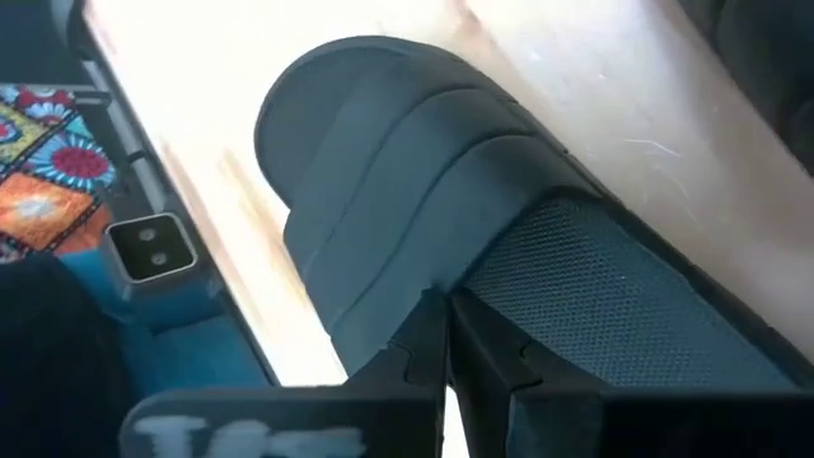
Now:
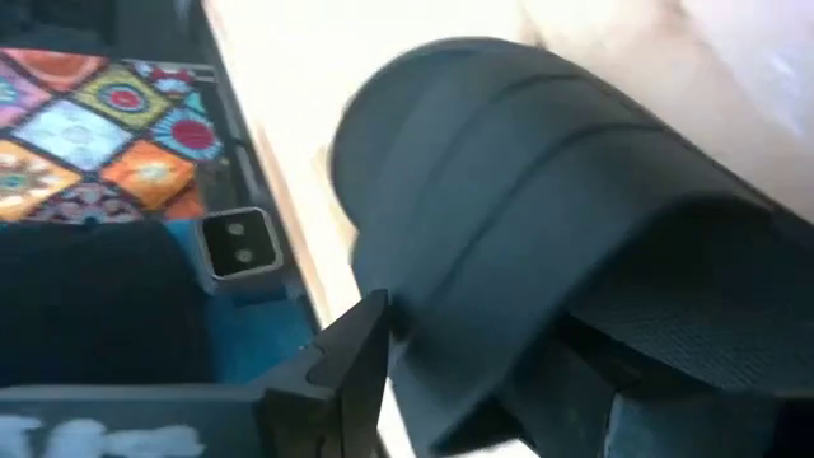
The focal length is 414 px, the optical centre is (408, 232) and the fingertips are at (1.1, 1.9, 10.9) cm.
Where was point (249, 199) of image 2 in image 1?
[155, 211]
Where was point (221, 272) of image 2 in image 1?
[137, 277]
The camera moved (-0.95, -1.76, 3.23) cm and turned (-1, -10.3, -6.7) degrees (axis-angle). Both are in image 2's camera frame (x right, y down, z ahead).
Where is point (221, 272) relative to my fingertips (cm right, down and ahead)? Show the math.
Same point in image 1: (137, 277)
Lens distortion: small
With the camera's turn undone = (137, 277) rotated by (1, 10.3, 6.7) degrees = (231, 241)
Shift in y = 241 − 272 = -31 px
Pixels from centre = 241 − 232 = 9 px
Depth = (focal length × move down − pixels from centre × move ahead) ÷ shift = (414 × (-1.76) − 9 × 3.23) ÷ (-31) = (-728.64 − 29.07) ÷ (-31) = -757.71 ÷ (-31) = 24.4 cm
Right of the camera = (x − centre x) × depth ÷ focal length = (221 − 408) × 24.4 ÷ 414 = -11.0 cm
Down from the camera = (y − centre y) × depth ÷ focal length = (272 − 232) × 24.4 ÷ 414 = 2.4 cm
From the fingertips = (right, down, depth) − fingertips = (-11.0, 2.4, 24.4) − (1.1, 1.9, 10.9) = (-12.1, 0.5, 13.5) cm
Between the fingers? no
